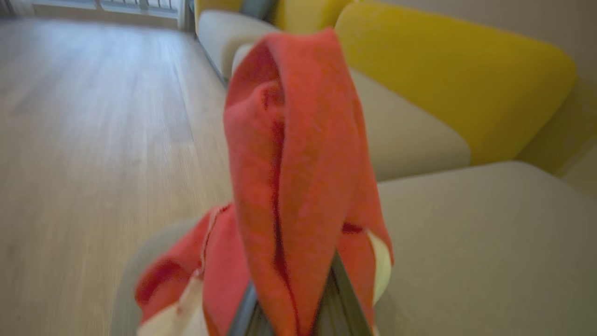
The camera is separated from the floor at [93, 116] by 1069 mm.
The camera is separated from the grey seat at [490, 242] by 353 mm.
The camera is separated from the surface at [157, 273] by 151 mm.
The camera is separated from the surface at [446, 62] by 927 mm.
The camera is separated from the surface at [372, 24] by 1218 mm.
The camera is separated from the surface at [167, 108] by 1250 mm.
